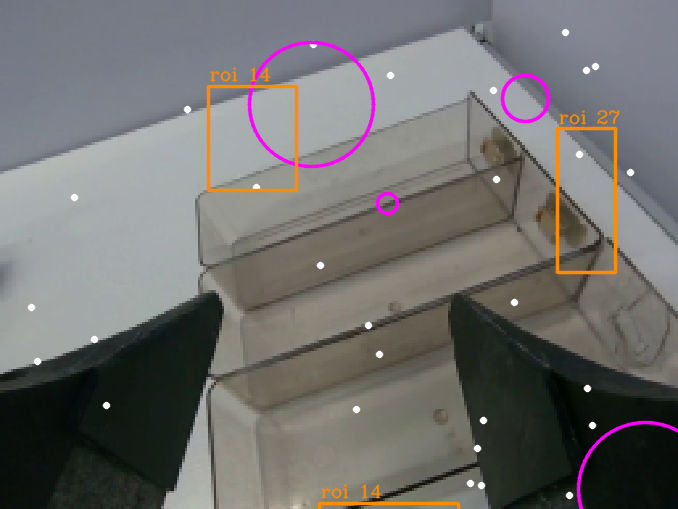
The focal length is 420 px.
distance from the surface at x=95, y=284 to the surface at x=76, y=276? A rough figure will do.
1 inch
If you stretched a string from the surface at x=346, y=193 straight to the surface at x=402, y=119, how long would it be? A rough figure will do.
5 inches or so.
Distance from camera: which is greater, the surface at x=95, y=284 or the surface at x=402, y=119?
Farther: the surface at x=402, y=119
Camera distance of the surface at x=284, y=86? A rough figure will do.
The depth is 20 inches.
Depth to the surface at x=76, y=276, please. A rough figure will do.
Roughly 15 inches from the viewpoint.
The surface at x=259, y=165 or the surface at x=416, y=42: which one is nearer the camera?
It looks like the surface at x=259, y=165 is nearer.
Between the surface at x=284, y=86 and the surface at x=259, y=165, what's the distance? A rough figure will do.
It's about 6 inches.
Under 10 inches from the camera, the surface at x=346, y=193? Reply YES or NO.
NO
